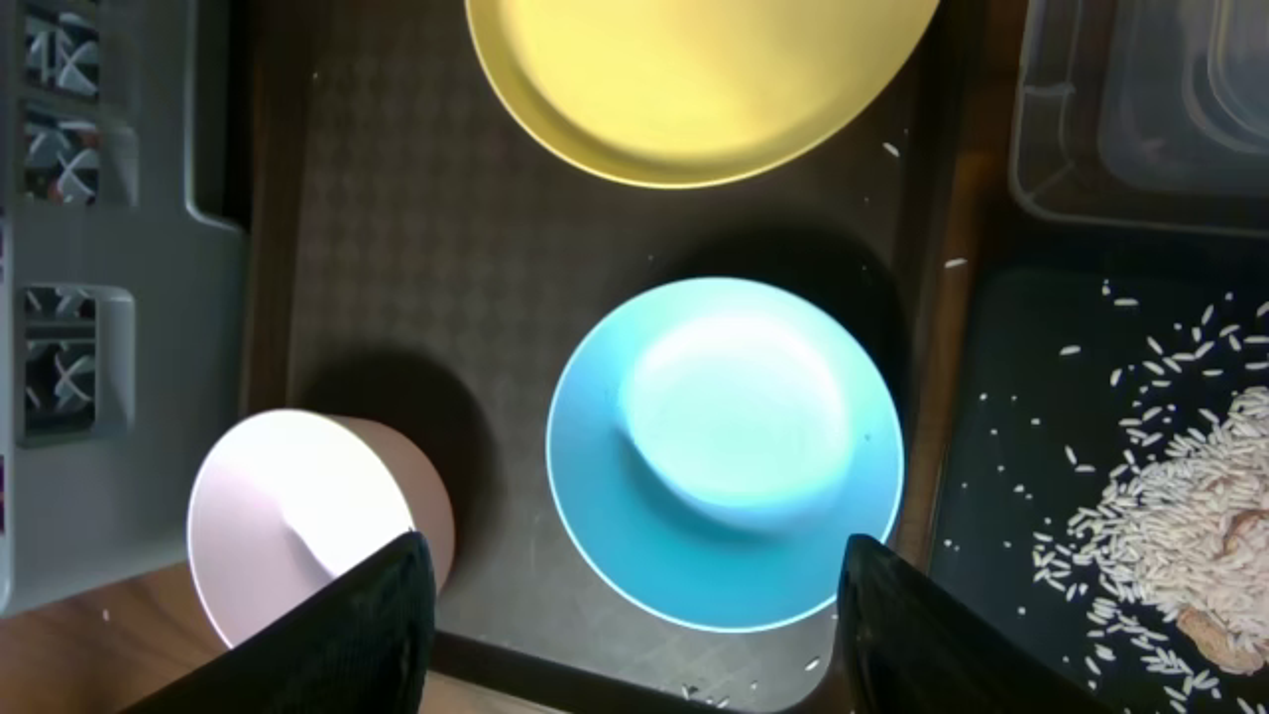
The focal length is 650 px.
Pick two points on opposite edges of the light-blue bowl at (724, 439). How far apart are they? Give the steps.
Actual span: about 12.3 cm
Opposite edges: (610, 585), (834, 320)
Span in the image = sqrt((834 - 610)^2 + (585 - 320)^2) = 347 px
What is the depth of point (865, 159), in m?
0.241
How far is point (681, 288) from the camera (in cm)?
23.0
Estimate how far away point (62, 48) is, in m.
0.327
